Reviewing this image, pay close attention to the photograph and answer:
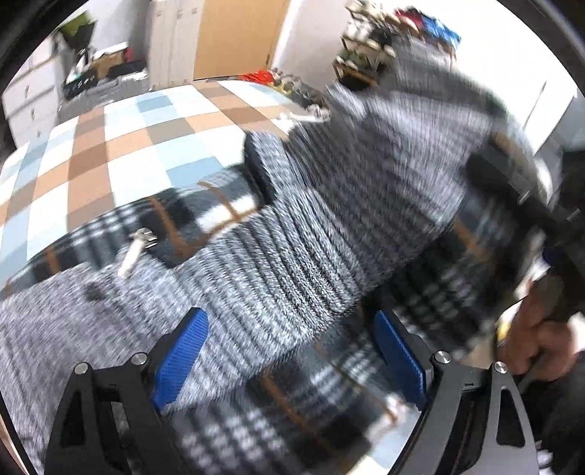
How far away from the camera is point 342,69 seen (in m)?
1.166

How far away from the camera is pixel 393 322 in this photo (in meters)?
0.095

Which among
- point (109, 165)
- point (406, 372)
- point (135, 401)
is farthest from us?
point (109, 165)

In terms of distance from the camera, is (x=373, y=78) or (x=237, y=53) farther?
(x=237, y=53)

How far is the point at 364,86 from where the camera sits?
3.861ft

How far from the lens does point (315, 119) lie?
1.372ft

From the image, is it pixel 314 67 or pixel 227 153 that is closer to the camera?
pixel 227 153

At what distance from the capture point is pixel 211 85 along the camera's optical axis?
0.426 m

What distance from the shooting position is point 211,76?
4.841ft

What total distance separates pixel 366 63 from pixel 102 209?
1.517 m

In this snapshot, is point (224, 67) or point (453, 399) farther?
point (224, 67)

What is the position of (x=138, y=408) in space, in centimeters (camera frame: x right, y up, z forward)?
(-4.4, -4.8, 4.1)

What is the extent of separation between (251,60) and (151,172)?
198.4 cm

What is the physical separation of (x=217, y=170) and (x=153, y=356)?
227 mm

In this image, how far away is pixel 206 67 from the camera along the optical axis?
137.9 cm

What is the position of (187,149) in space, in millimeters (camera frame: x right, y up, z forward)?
(-137, 117, 265)

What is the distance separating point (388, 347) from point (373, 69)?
1522mm

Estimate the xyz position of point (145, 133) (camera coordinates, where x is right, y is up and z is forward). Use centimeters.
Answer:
(-21.7, 15.7, 26.7)

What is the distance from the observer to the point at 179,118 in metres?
0.311

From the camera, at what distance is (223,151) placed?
0.278 m

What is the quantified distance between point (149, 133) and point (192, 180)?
0.141 metres

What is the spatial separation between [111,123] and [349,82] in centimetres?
145.1

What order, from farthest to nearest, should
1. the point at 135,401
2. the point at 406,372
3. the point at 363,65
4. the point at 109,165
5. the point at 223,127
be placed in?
the point at 363,65 > the point at 223,127 > the point at 109,165 > the point at 406,372 > the point at 135,401
